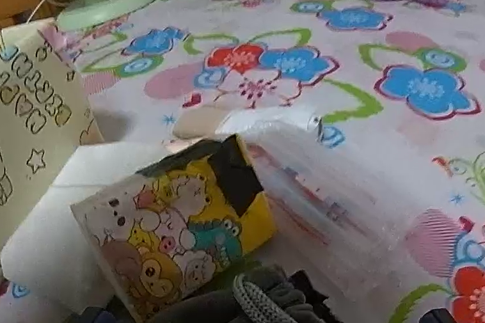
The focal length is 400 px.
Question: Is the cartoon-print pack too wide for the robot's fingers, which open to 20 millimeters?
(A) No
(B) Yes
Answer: (B)

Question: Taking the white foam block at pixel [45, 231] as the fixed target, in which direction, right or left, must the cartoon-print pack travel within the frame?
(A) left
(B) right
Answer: (A)

